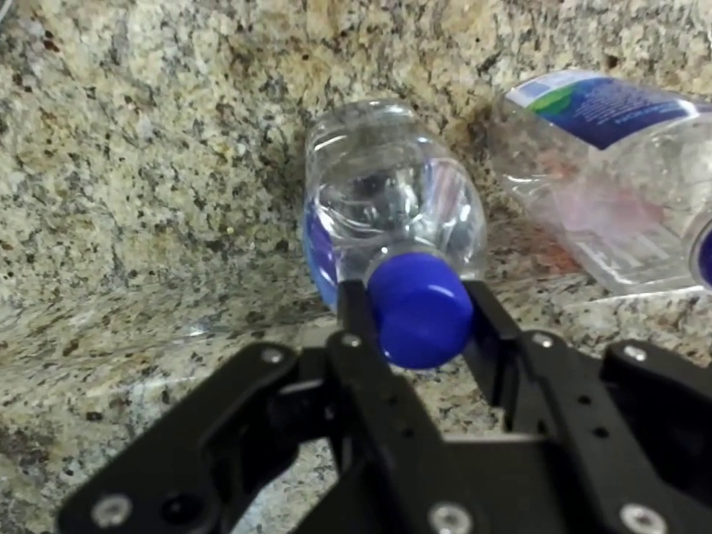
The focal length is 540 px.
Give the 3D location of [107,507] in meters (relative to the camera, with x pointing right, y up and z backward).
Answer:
(-0.036, -0.035, -0.077)

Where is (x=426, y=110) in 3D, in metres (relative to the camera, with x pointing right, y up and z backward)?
(0.037, 0.084, -0.296)

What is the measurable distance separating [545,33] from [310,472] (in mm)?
247

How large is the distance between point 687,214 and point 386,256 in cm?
9.2

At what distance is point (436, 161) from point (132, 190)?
7.44 inches

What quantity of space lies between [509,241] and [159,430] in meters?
0.240

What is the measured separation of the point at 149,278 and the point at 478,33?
0.230m

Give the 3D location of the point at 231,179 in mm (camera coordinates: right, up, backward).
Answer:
(-70, 49, -301)

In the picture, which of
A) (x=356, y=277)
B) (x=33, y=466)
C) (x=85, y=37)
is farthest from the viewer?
(x=85, y=37)

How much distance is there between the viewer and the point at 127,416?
22.7 cm

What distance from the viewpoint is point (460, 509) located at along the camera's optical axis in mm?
72

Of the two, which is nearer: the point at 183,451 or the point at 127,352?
the point at 183,451

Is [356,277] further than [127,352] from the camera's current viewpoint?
No

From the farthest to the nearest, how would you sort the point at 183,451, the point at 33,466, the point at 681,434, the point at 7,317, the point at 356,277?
the point at 7,317 > the point at 33,466 > the point at 356,277 > the point at 681,434 > the point at 183,451

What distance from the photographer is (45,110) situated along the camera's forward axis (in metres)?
0.276

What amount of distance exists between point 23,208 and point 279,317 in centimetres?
16.9

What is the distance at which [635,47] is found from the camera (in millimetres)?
294

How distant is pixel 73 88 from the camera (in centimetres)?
27.2

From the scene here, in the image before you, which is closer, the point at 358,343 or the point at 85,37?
the point at 358,343

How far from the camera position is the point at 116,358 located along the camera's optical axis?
235 millimetres

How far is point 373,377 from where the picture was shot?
10.8 cm

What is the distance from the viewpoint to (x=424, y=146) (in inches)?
7.72

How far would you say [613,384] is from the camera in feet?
0.401
